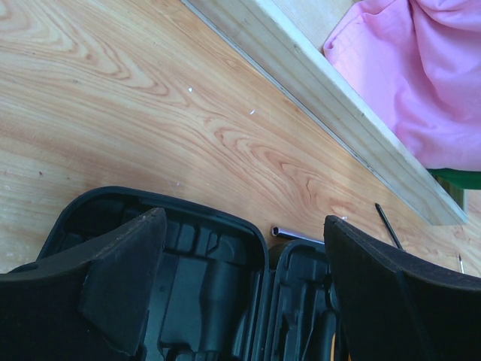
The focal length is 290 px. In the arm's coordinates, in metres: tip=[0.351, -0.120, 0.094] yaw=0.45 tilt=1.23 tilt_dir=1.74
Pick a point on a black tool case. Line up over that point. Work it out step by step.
Black tool case: at (231, 300)
Where the gripper would land: (180, 229)
Offset right in the picture: about 0.042 m
Offset up in the picture: about -0.049 m
Picture right, in the arm's axes = (cos(yaw), sin(yaw)) = (cos(0.45), sin(0.45)) = (0.900, 0.435)
Picture up, in the arm's axes = (-sin(yaw), cos(yaw)) = (-0.435, 0.900)
Move = offset right * picture right + offset up * picture up = 0.042 * (0.900, 0.435) + (-0.049) * (-0.435, 0.900) = (0.059, -0.026) m
Goal = tip + move = (0.351, -0.120) + (0.059, -0.026) = (0.410, -0.146) m
Distance to move = sqrt(0.059^2 + (-0.026)^2) = 0.064 m
Already lined up (within 0.02 m)? 0.064 >= 0.02, so no
